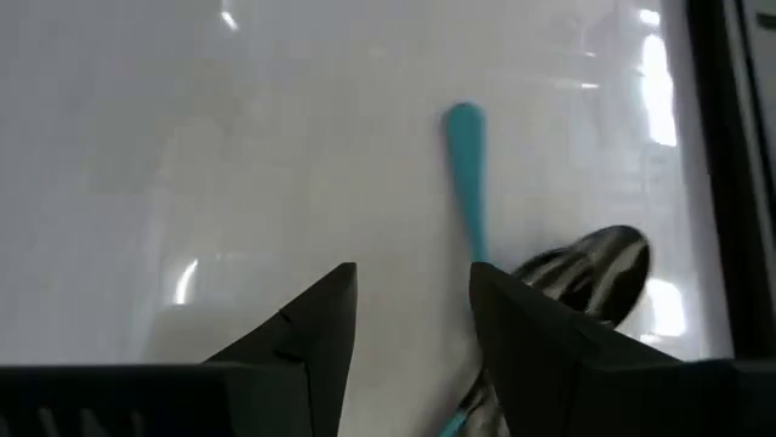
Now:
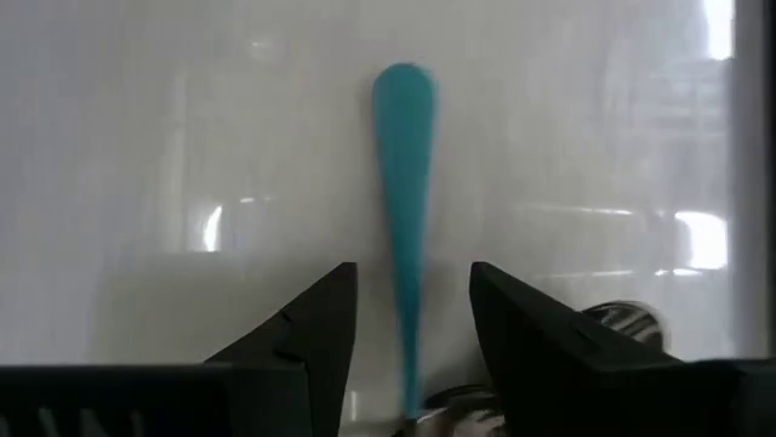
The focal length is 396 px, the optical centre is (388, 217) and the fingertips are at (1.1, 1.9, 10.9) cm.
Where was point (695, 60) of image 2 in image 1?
[642, 141]
